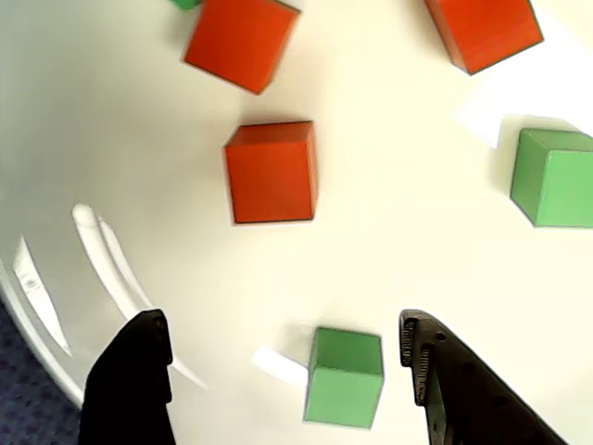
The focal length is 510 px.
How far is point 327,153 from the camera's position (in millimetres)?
149

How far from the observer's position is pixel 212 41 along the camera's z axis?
0.12 m

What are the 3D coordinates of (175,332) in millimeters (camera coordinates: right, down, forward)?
(-57, 41, 171)

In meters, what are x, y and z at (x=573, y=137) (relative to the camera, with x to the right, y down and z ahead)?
(0.076, -0.026, 0.143)

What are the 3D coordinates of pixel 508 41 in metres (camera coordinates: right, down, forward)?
(0.047, -0.048, 0.121)

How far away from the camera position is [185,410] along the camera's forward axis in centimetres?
18.5

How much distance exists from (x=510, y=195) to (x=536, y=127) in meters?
0.02

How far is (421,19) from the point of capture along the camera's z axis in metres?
0.14

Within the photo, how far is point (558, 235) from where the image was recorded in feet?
0.52

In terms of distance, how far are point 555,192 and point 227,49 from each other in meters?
0.10

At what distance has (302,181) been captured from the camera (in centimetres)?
13.1

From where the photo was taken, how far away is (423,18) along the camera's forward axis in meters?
0.14

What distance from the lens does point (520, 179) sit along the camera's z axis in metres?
0.15

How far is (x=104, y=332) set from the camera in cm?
17.2

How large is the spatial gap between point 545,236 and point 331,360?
8.2cm

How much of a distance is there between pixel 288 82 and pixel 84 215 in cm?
8.2

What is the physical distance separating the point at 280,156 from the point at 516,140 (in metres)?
0.07
